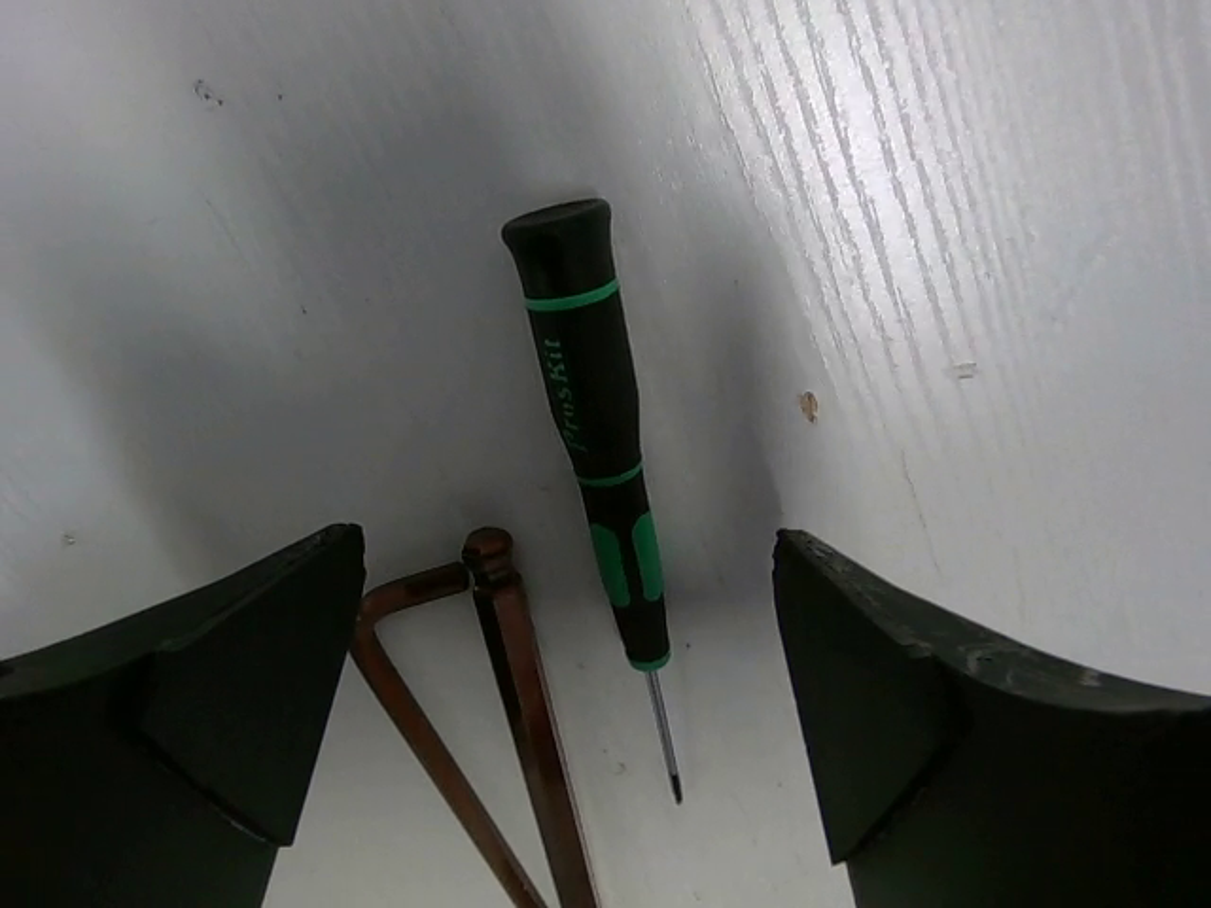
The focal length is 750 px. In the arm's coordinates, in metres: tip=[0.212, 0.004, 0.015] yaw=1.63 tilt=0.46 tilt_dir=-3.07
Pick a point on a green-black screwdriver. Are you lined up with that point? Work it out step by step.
Green-black screwdriver: pixel (596, 445)
Where the gripper would land: (566, 522)
Error right in the picture: about 0.006 m
Error up in the picture: about 0.024 m
Picture right, in the arm's axes = (cos(yaw), sin(yaw)) = (cos(1.63), sin(1.63)) = (-0.059, 0.998)
Picture up, in the arm's axes = (-sin(yaw), cos(yaw)) = (-0.998, -0.059)
Move = error right * picture right + error up * picture up = 0.006 * (-0.059, 0.998) + 0.024 * (-0.998, -0.059) = (-0.024, 0.005) m
New position = tip + move = (0.212, 0.004) + (-0.024, 0.005) = (0.188, 0.009) m
Length of the move = sqrt((-0.024)^2 + 0.005^2) = 0.025 m
Lined up (within 0.02 m)? 0.025 >= 0.02, so no
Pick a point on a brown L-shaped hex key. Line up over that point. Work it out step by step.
Brown L-shaped hex key: pixel (538, 729)
Where the gripper would land: (566, 522)
Error right in the picture: about -0.008 m
Error up in the picture: about -0.054 m
Picture right, in the arm's axes = (cos(yaw), sin(yaw)) = (cos(1.63), sin(1.63)) = (-0.059, 0.998)
Picture up, in the arm's axes = (-sin(yaw), cos(yaw)) = (-0.998, -0.059)
Move = error right * picture right + error up * picture up = -0.008 * (-0.059, 0.998) + (-0.054) * (-0.998, -0.059) = (0.054, -0.005) m
New position = tip + move = (0.212, 0.004) + (0.054, -0.005) = (0.266, -0.001) m
Length of the move = sqrt(0.054^2 + (-0.005)^2) = 0.054 m
Lined up before the move (within 0.02 m)? 0.054 >= 0.02, so no
